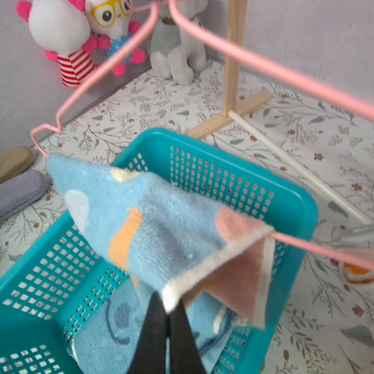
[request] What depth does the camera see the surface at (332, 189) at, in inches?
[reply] Around 15 in.
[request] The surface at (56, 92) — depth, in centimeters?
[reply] 57 cm, roughly.
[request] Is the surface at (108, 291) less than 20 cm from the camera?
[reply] No
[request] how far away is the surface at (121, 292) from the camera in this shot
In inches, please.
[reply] The surface at (121, 292) sits about 11 in away.
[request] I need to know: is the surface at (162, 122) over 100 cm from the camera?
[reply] No
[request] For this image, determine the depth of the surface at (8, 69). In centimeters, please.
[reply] The surface at (8, 69) sits about 47 cm away.
